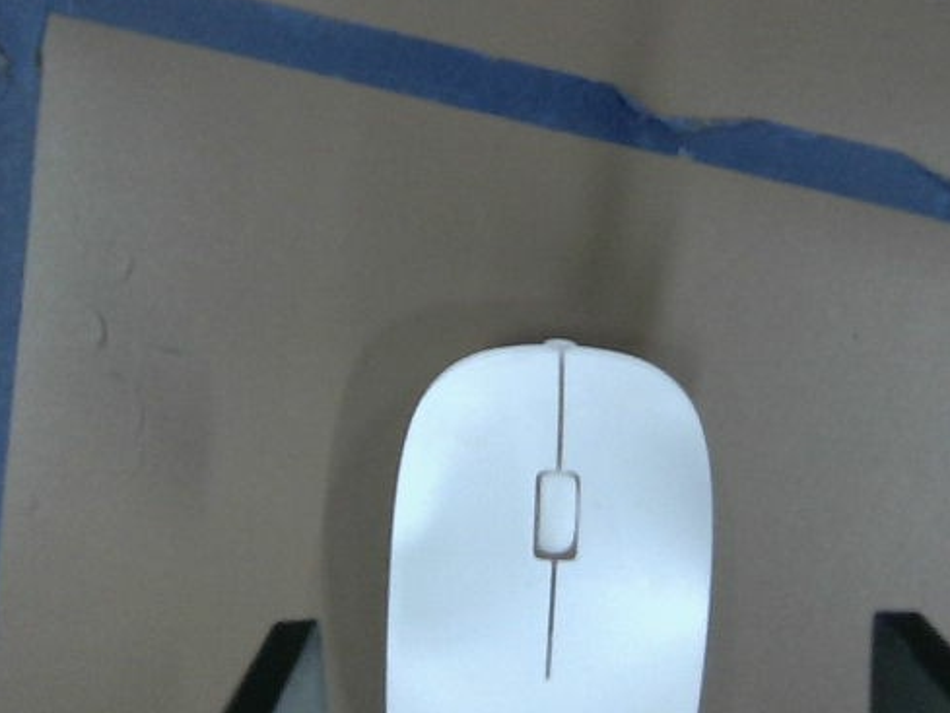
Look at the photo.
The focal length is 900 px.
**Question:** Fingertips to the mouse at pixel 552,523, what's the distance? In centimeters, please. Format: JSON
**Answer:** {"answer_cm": 2.2}

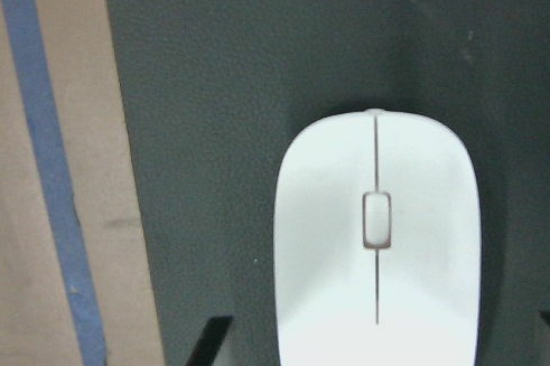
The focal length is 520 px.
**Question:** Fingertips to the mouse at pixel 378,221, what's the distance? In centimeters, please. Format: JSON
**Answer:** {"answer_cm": 3.9}

